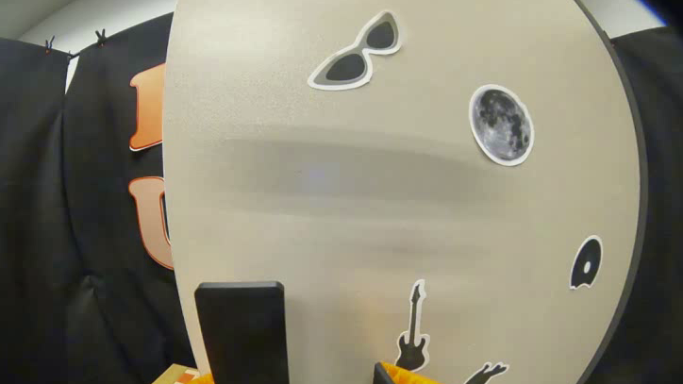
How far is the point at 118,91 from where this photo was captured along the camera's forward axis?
614 millimetres

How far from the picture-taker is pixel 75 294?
565 mm

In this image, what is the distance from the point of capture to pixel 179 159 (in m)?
0.117

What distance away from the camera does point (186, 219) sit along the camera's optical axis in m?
0.116

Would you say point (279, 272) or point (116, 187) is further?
point (116, 187)

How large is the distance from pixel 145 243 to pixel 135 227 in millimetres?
54

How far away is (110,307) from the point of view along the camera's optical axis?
62.8 centimetres

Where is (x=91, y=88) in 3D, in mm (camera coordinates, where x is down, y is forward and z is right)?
(-384, 612, -673)

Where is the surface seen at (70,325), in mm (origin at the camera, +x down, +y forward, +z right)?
(384, 518, -737)

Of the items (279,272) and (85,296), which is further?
(85,296)

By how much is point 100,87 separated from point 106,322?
77.5 cm

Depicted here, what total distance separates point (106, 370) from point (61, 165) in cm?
71.0

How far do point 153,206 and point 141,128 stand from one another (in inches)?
8.57

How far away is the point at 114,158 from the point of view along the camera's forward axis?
62.2 cm

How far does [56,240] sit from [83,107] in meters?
0.433

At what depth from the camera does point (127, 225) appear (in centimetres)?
63.5

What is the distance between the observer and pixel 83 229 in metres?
0.617

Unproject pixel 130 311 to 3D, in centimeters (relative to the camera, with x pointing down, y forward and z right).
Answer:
(35.7, 64.0, -57.6)

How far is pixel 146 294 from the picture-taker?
2.130ft

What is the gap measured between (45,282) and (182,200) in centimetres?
83.1
